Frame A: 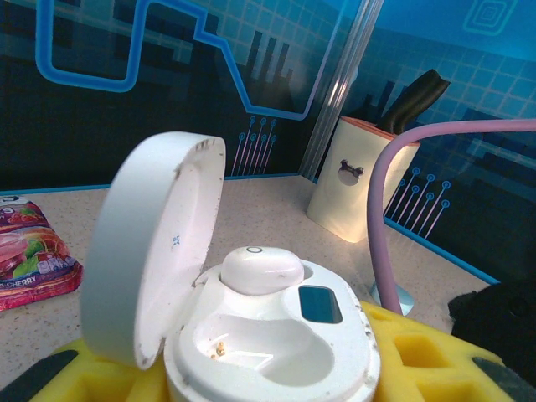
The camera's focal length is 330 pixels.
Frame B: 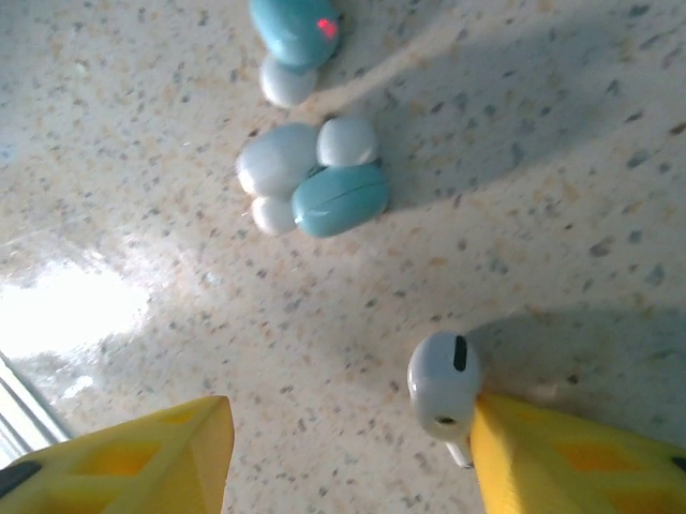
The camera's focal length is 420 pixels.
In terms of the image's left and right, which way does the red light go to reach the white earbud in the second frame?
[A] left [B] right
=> B
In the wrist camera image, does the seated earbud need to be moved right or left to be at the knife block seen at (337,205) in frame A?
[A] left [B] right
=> B
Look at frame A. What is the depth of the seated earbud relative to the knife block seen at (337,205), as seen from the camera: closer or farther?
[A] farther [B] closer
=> B
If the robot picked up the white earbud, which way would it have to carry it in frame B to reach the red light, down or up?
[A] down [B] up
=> B
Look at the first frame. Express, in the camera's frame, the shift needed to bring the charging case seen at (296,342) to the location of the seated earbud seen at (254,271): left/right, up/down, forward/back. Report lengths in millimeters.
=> 8 millimetres to the left, 10 millimetres up, 16 millimetres forward
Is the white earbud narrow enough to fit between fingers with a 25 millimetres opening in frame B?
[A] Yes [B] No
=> A
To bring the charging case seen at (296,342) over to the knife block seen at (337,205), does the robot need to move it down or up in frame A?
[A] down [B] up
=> B
